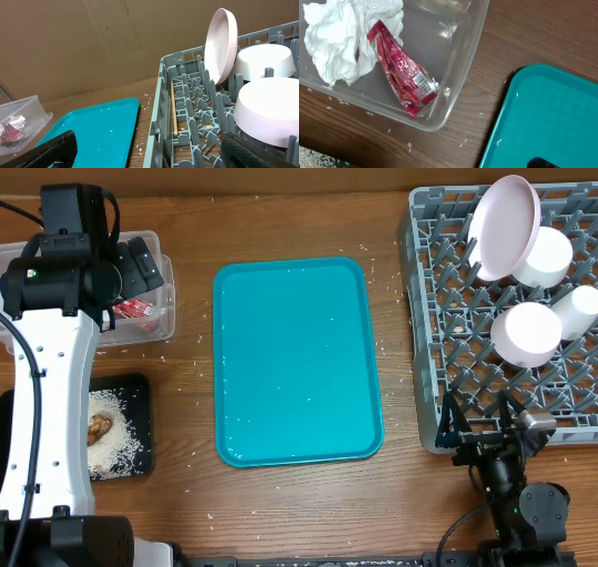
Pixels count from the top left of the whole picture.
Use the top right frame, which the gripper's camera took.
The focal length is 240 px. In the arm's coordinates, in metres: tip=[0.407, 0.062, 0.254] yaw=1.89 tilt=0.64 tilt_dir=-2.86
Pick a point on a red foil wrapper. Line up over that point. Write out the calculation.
Red foil wrapper: at (401, 70)
Where the gripper would land: (408, 138)
Error right in the picture ≈ -0.012 m
Error up in the picture ≈ 0.095 m
Picture right, in the arm's axes = (cos(yaw), sin(yaw)) = (cos(1.89), sin(1.89)) = (-0.314, 0.949)
Picture up, in the arm's axes = (-sin(yaw), cos(yaw)) = (-0.949, -0.314)
Move = error right × picture right + error up × picture up = -0.012 × (-0.314, 0.949) + 0.095 × (-0.949, -0.314) = (-0.086, -0.041) m
Goal = tip + move = (0.407, 0.062) + (-0.086, -0.041) = (0.321, 0.021) m
Length of the move = √((-0.086)² + (-0.041)²) = 0.095 m
Already lined up (within 0.02 m)? 0.095 ≥ 0.02, so no
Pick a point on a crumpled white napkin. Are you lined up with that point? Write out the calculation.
Crumpled white napkin: at (343, 31)
Where the gripper would land: (408, 138)
Error right in the picture ≈ -0.098 m
Error up in the picture ≈ 0.153 m
Picture right, in the arm's axes = (cos(yaw), sin(yaw)) = (cos(1.89), sin(1.89)) = (-0.314, 0.949)
Picture up, in the arm's axes = (-sin(yaw), cos(yaw)) = (-0.949, -0.314)
Move = error right × picture right + error up × picture up = -0.098 × (-0.314, 0.949) + 0.153 × (-0.949, -0.314) = (-0.114, -0.141) m
Goal = tip + move = (0.407, 0.062) + (-0.114, -0.141) = (0.293, -0.079) m
Length of the move = √((-0.114)² + (-0.141)²) = 0.181 m
Lined up (within 0.02 m)? 0.181 ≥ 0.02, so no
